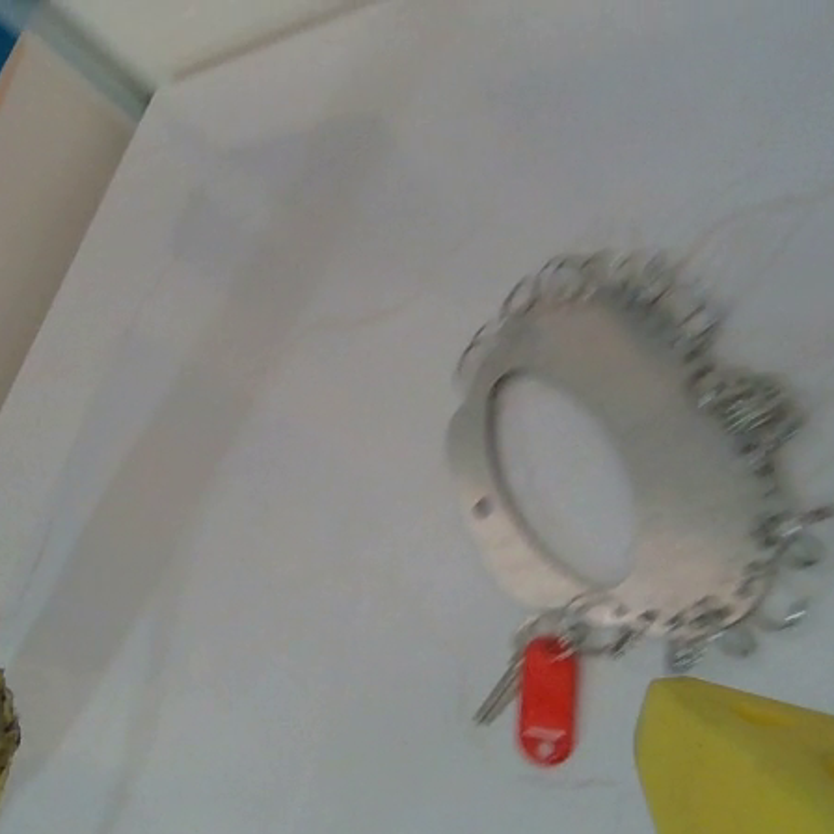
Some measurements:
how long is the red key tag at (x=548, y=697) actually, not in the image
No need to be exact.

Roughly 47 millimetres at its longest.

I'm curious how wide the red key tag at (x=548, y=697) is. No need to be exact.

I'd estimate 21 millimetres.

